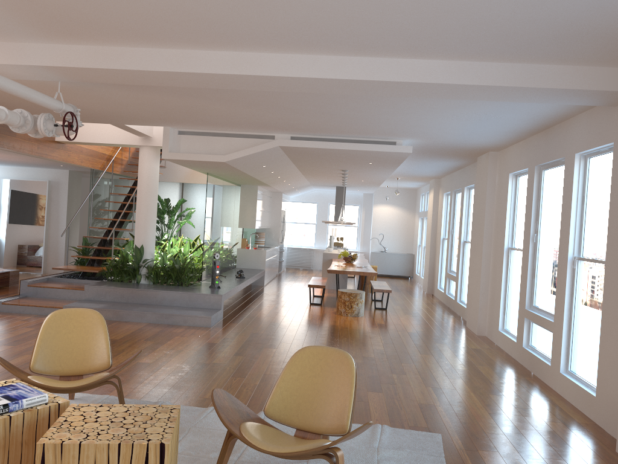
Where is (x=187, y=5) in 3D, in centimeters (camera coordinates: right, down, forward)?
(-74, -139, 329)

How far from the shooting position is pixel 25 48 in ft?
13.9

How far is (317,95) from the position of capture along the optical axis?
16.4ft

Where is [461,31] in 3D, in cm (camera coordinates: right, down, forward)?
(98, -129, 343)

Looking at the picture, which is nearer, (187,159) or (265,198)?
(187,159)

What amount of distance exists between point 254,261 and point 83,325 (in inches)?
319

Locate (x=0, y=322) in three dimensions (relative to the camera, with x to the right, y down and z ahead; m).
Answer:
(-3.94, 1.15, 6.84)

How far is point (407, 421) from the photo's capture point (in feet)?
13.8

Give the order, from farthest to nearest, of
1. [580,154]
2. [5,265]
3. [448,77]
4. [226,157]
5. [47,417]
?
[5,265]
[226,157]
[580,154]
[448,77]
[47,417]

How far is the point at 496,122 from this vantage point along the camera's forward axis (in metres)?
5.74

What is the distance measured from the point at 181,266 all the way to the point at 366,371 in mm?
4070

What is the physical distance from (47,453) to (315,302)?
7.94 meters

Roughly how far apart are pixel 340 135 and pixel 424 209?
315 inches

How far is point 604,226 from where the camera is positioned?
4747 millimetres

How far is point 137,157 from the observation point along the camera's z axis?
1206 cm

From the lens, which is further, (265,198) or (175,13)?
(265,198)

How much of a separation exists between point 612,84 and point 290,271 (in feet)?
41.3

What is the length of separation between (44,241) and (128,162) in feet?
8.65

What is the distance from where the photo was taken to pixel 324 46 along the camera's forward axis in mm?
3881

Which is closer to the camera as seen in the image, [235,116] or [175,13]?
[175,13]

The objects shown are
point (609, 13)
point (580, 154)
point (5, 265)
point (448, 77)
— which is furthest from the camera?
point (5, 265)

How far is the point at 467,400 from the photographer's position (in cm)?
482

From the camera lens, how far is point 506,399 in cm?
492
